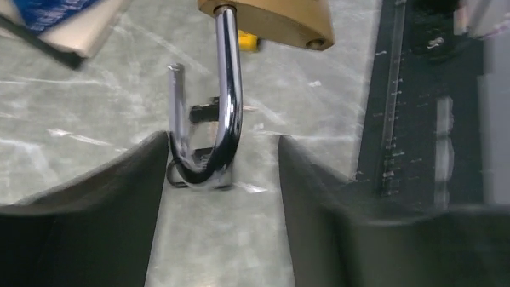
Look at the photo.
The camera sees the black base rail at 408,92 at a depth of 18 inches.
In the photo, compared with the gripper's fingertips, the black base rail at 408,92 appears higher.
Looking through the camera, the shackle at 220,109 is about 4 inches away.
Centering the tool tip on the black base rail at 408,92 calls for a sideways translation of 10 inches to the right.
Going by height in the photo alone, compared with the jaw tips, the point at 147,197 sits lower.
